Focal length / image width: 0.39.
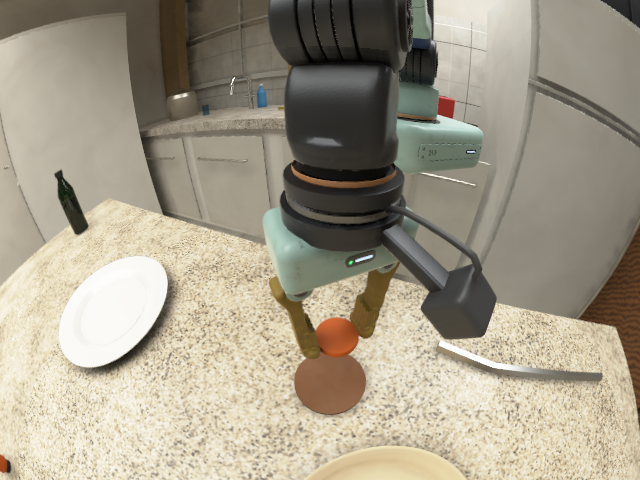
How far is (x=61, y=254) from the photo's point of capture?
472 mm

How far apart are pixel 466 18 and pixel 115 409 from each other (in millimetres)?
2498

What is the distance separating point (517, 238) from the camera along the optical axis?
0.820 meters

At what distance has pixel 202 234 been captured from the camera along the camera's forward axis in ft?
1.776

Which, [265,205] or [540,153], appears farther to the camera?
[265,205]

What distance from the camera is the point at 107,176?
4.328 feet

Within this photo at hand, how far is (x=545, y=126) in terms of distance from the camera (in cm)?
54.7

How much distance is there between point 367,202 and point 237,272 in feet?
1.269

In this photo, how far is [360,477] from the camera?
0.166 m

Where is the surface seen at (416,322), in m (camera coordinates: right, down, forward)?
(0.148, 0.126, 0.344)

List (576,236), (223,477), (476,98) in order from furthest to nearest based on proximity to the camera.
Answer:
(476,98) → (576,236) → (223,477)

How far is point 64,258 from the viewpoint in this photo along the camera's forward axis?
0.458 m

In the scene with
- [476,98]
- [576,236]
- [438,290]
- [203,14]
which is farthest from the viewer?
[203,14]

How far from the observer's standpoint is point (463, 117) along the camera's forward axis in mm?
1484

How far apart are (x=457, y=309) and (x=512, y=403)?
317 millimetres

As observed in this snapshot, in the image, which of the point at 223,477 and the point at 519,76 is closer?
the point at 223,477

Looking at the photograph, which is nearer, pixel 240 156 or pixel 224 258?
pixel 224 258

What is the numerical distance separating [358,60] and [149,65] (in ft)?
9.917

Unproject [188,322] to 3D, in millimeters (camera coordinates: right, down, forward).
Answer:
(-211, 133, 343)

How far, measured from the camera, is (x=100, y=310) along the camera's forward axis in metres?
0.332

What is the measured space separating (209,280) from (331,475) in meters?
0.370

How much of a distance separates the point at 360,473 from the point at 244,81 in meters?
2.645

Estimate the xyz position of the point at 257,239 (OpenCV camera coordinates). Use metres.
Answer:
(-0.477, -0.004, 1.845)
